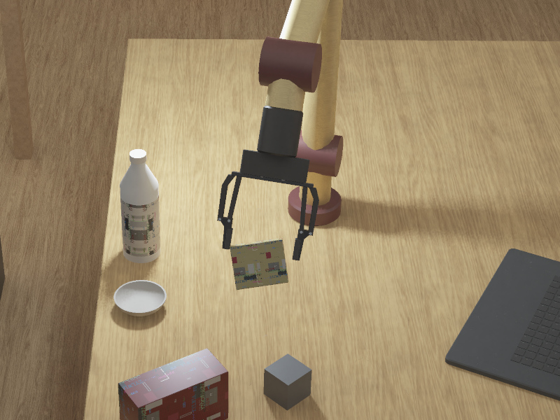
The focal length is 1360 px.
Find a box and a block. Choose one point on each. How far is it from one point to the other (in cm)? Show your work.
Box: at (259, 264), depth ≈ 217.5 cm
Block: at (287, 381), depth ≈ 217.3 cm
Difference in the image plane ≈ 19.3 cm
Depth difference = 217.5 - 217.3 = 0.2 cm
Straight-line distance = sqrt(difference in the image plane^2 + depth difference^2) = sqrt(19.3^2 + 0.2^2) = 19.3 cm
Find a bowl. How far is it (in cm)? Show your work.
Pixel: (140, 297)
Opposite edges: (114, 298), (165, 298)
Span in the image = 165 - 114 = 51 px
Actual span ≈ 9.0 cm
Depth = focal length * actual span / span in the image = 1360 * 9.0 / 51 = 240.0 cm
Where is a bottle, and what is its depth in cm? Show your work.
Pixel: (140, 211)
Opposite edges: (121, 206), (158, 205)
Span in the image = sqrt((158 - 121)^2 + (206 - 205)^2) = 37 px
Actual span ≈ 6.7 cm
Depth = focal length * actual span / span in the image = 1360 * 6.7 / 37 = 246.3 cm
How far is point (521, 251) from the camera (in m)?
2.548
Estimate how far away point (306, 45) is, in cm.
213.4
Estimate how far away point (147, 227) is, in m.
2.466
